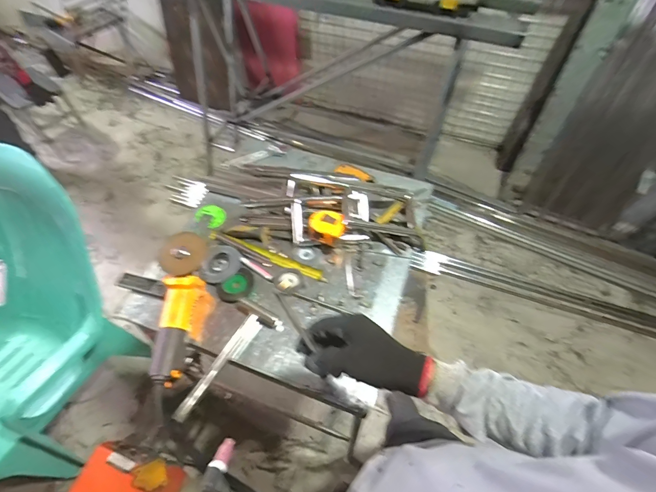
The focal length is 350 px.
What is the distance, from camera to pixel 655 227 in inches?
67.35

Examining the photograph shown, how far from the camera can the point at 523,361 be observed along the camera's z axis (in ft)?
5.238

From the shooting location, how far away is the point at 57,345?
50.62 inches

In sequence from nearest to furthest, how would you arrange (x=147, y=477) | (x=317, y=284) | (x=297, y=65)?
(x=317, y=284), (x=147, y=477), (x=297, y=65)

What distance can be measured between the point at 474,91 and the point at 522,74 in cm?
29.6

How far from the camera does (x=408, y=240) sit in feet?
2.659

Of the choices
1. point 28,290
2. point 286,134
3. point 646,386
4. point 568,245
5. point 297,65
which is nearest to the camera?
point 28,290

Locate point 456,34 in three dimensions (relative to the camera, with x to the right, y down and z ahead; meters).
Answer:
(0.432, -0.712, 1.195)

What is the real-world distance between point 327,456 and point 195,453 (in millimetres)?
506

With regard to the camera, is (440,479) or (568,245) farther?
(568,245)

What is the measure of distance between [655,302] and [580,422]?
1939mm

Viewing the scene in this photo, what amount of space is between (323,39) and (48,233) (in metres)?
1.995

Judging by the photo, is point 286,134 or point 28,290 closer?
point 28,290

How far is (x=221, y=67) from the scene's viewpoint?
2.234 metres

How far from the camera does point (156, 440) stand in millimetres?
1297

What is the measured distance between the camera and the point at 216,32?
1859 mm

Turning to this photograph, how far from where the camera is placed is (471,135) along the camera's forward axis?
2.476m

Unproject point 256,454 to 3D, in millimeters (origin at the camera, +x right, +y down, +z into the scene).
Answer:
(-285, 823, 1334)

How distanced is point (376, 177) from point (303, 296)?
413 mm

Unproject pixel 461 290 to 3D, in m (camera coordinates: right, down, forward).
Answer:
(0.690, 0.234, 1.800)

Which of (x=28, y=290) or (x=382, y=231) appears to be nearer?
(x=382, y=231)

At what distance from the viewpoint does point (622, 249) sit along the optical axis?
185.7 centimetres

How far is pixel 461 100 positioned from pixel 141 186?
217.2 centimetres
